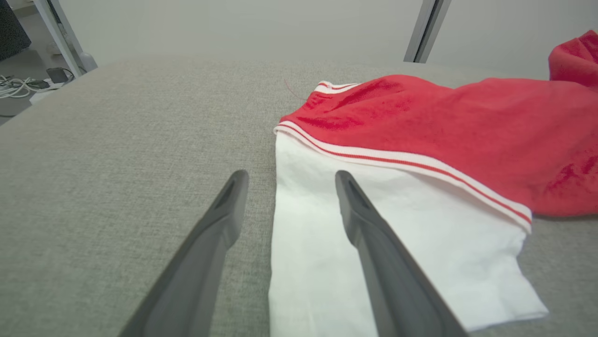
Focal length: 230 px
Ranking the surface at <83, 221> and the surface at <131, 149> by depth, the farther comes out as the surface at <131, 149>.
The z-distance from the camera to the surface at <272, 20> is 611mm.
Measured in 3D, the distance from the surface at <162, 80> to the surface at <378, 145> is 277mm.
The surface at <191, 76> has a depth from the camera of 294mm.
